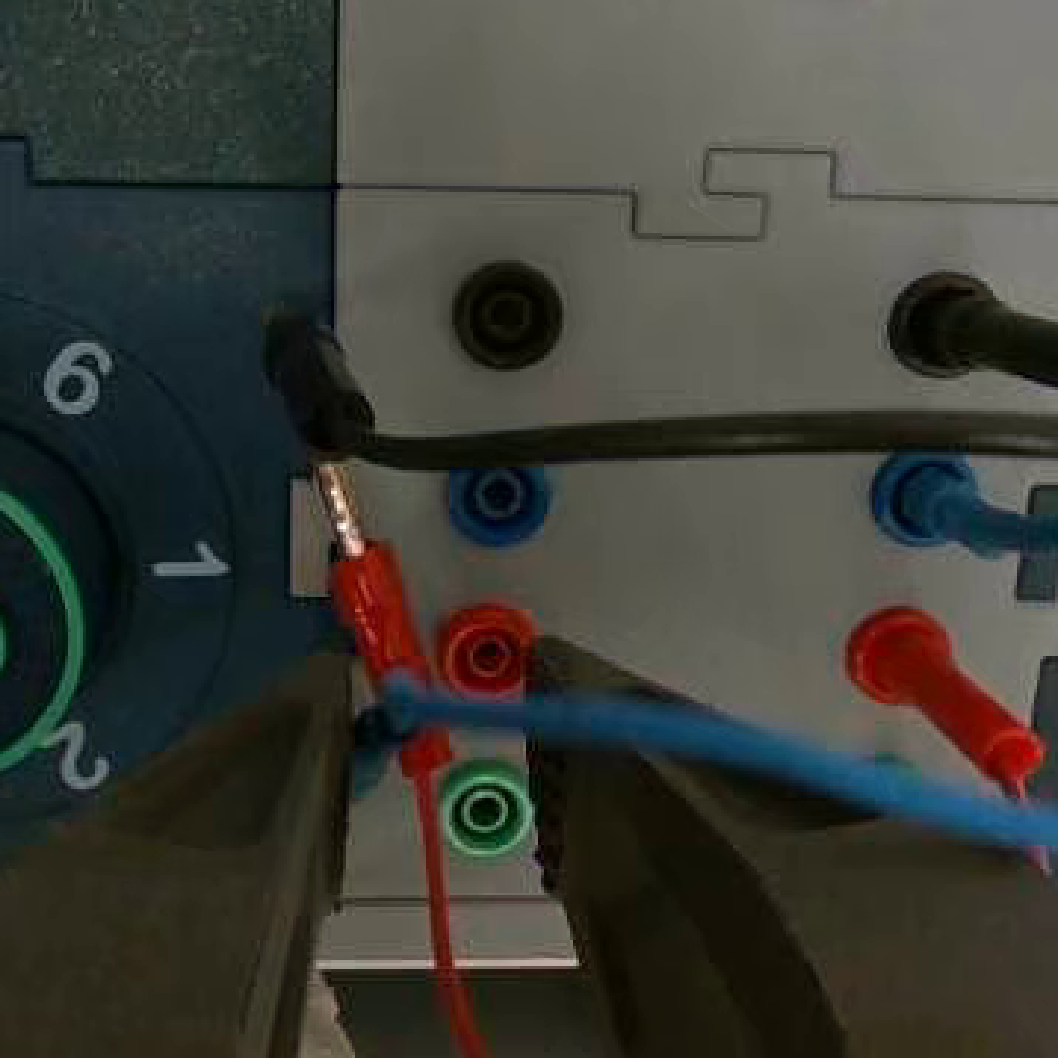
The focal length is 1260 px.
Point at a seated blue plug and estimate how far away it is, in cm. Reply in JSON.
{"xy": [920, 495], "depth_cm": 16.2}
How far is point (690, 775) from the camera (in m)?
0.098
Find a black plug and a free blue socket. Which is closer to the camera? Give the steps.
Black plug: pixel (1000, 338), depth ≈ 14.2 cm
Free blue socket: pixel (495, 500), depth ≈ 16.4 cm
Comparison: 14.2 < 16.4
Answer: black plug
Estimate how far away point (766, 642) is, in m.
0.171
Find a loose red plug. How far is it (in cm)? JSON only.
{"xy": [373, 610], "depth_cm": 16.1}
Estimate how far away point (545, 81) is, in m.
0.152
